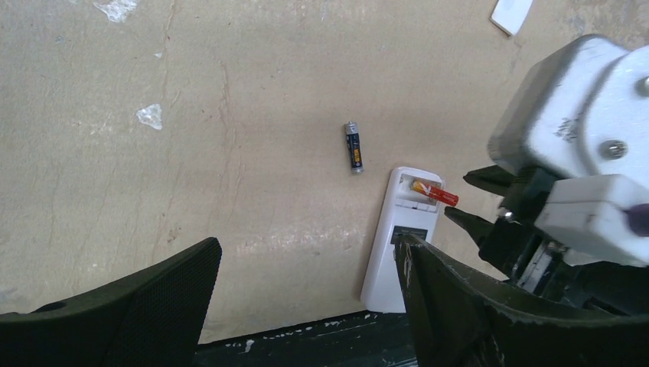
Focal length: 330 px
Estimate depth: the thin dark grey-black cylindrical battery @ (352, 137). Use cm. The estimated depth of the thin dark grey-black cylindrical battery @ (352, 137) from the camera is 27.1 centimetres.
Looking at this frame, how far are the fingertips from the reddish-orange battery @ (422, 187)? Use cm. From the end effector fingertips to the reddish-orange battery @ (422, 187) it is 17.4 centimetres.
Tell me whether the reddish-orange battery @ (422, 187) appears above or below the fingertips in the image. In the image, the reddish-orange battery @ (422, 187) is above the fingertips.
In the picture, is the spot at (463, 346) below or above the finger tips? In the picture, the spot at (463, 346) is below the finger tips.
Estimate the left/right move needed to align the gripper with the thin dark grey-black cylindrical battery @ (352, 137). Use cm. Relative to the jaws, the side-to-side position of the thin dark grey-black cylindrical battery @ (352, 137) is 2.7 centimetres right.
